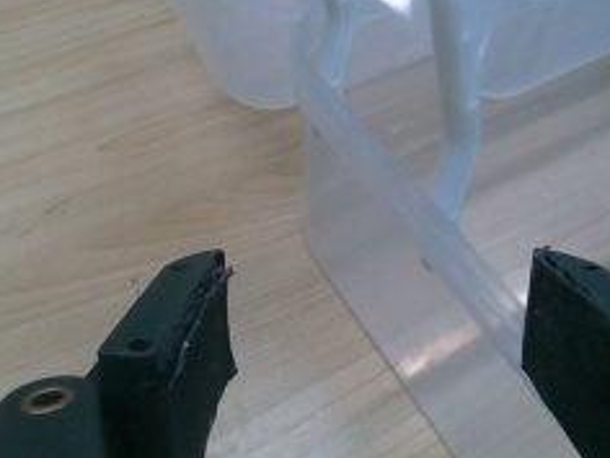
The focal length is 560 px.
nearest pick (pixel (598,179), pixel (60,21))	Pixel (598,179).
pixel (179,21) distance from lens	0.35m.
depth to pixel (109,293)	0.24m.
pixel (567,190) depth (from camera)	0.28m.
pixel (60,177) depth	0.28m.
